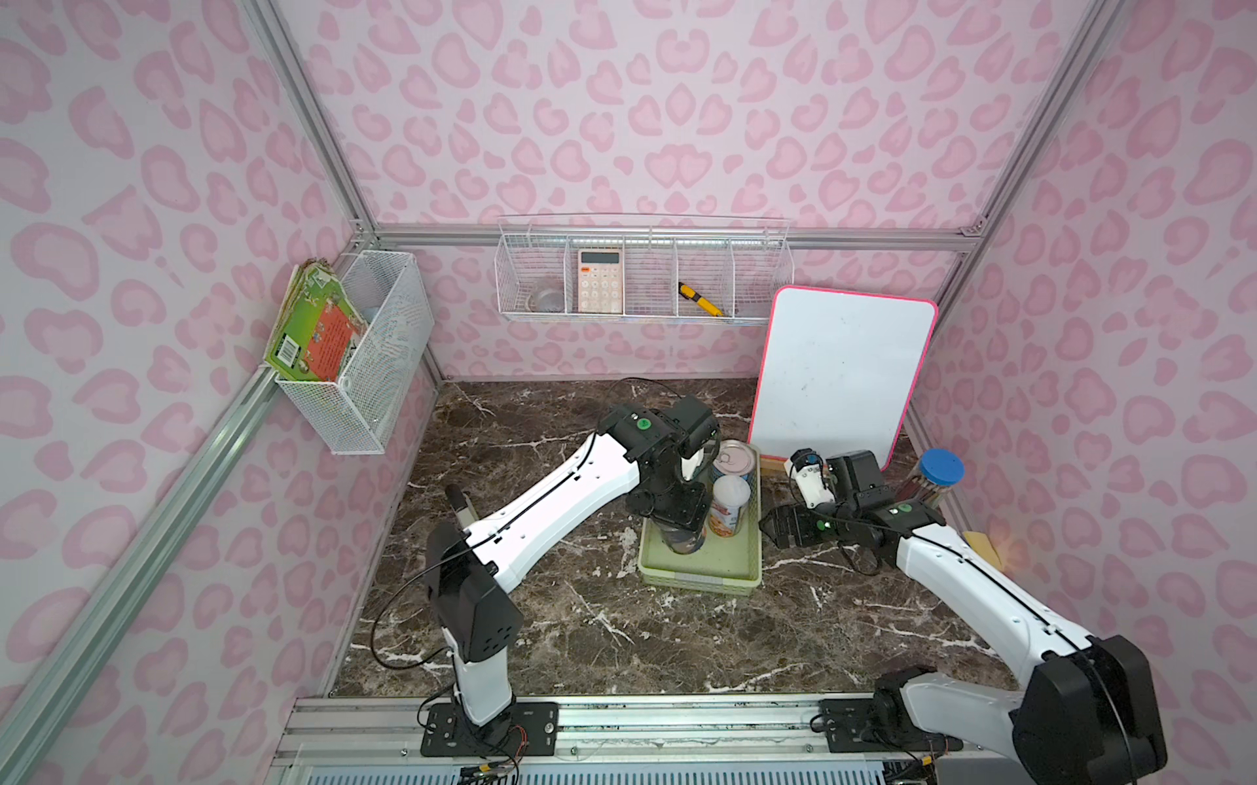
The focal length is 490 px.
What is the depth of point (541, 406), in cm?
118.3
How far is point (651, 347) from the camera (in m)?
1.210
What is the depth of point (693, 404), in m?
0.614
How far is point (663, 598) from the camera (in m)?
0.880
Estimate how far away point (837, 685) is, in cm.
78.9
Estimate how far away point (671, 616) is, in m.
0.860
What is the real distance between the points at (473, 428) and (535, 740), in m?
0.656
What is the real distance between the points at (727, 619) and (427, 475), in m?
0.687
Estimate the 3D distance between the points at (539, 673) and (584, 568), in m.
0.189
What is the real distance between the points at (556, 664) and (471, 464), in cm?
46.7
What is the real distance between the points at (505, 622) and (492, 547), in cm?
7.6
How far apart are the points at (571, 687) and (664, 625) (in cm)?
18.1
